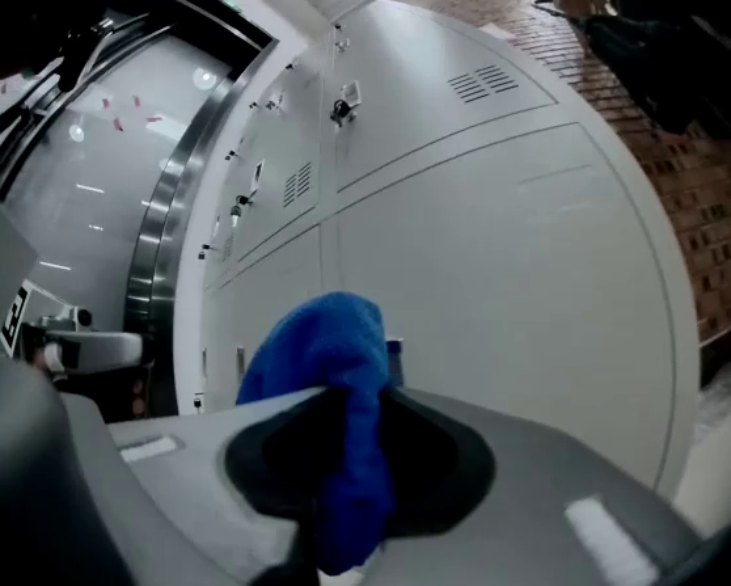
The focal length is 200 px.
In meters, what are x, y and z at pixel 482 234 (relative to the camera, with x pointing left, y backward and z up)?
(-0.088, -0.132, 0.044)

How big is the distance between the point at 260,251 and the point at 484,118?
0.366 m

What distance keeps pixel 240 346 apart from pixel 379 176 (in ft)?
1.168

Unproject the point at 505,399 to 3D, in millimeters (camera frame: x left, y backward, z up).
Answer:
(-94, -109, -72)

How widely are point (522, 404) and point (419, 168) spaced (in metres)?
0.212

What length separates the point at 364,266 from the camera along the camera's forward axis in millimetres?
189

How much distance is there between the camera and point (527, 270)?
113 millimetres

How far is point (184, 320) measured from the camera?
1.622ft

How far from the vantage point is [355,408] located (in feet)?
0.299

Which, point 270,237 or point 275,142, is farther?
point 275,142

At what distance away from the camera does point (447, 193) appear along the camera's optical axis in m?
0.151

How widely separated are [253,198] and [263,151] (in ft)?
0.562

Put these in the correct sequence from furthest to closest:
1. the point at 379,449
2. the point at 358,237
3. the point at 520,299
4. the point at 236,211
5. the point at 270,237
the point at 236,211 → the point at 270,237 → the point at 358,237 → the point at 520,299 → the point at 379,449

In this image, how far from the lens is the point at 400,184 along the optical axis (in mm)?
178

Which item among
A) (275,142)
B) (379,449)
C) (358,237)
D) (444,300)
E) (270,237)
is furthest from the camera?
(275,142)

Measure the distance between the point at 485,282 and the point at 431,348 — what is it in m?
0.062

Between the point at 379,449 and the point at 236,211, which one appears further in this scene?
the point at 236,211

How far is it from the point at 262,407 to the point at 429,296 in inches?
5.10

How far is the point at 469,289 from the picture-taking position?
0.134 metres

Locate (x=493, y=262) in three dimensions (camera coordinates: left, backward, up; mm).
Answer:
(-91, -126, 21)

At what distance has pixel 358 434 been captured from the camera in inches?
3.49

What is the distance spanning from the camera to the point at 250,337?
0.301 m

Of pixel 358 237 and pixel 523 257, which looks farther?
pixel 358 237
